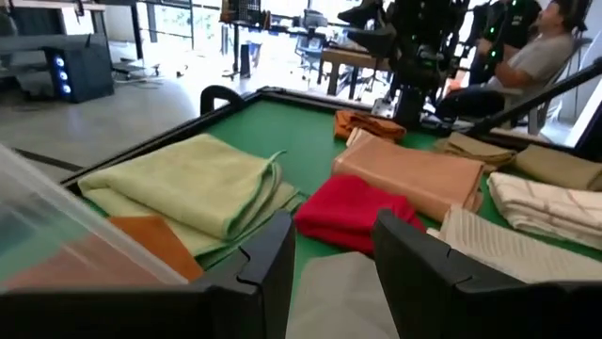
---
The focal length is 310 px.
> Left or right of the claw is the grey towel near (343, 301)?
Right
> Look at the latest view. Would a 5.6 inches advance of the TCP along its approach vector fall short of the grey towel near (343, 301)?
No
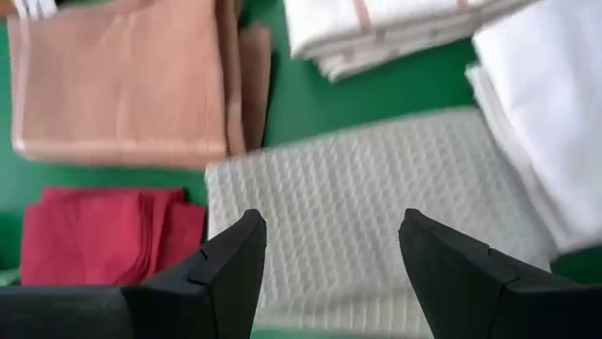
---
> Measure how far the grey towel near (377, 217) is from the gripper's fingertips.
3.3 inches
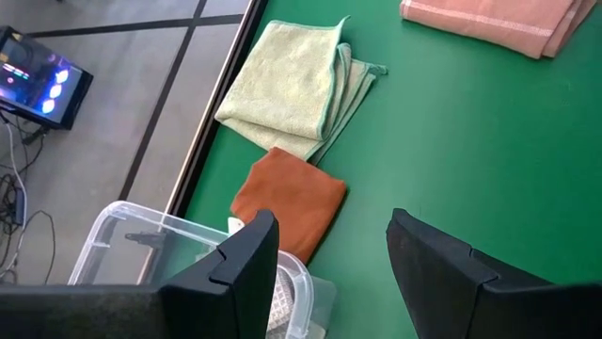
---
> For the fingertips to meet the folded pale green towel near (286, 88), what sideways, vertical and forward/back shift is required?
1.5 inches to the left, 0.7 inches up and 15.1 inches forward
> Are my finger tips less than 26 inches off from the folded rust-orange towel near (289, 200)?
Yes
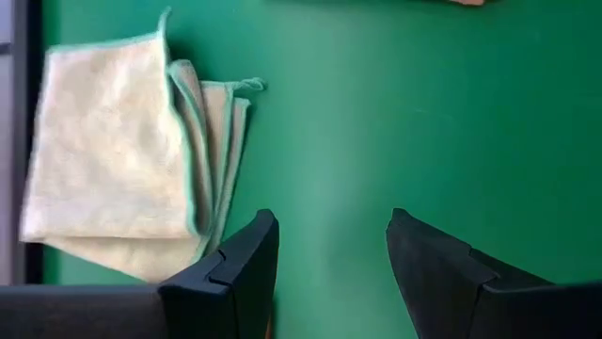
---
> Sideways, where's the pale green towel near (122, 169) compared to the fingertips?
6.8 inches to the left
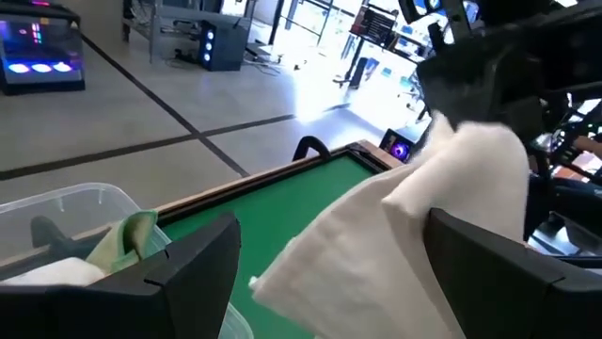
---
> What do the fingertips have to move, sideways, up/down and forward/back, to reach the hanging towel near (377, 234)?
0.7 inches to the right, 0.3 inches down and 0.3 inches forward
